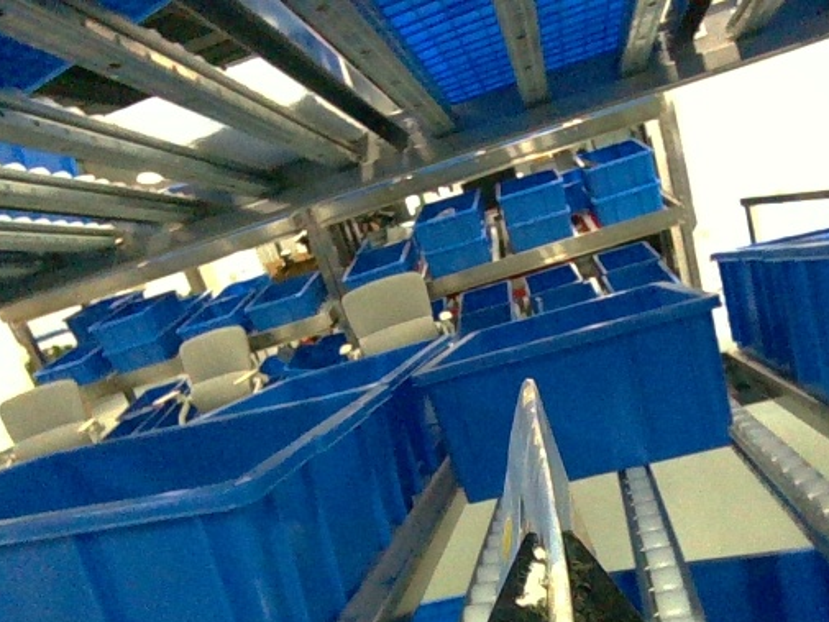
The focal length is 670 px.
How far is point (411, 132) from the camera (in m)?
1.06
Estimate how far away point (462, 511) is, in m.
0.80
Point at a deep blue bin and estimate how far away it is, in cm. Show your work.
Location: (624, 365)
Edges: (441, 423), (719, 357)
Size in the image = √((719 - 441)² + (423 - 357)²) = 286 px
Real size ≈ 32.2 cm
Depth = focal length · real size / size in the image = 670 · 32.2 / 286 = 75.4 cm
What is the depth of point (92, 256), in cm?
122.7
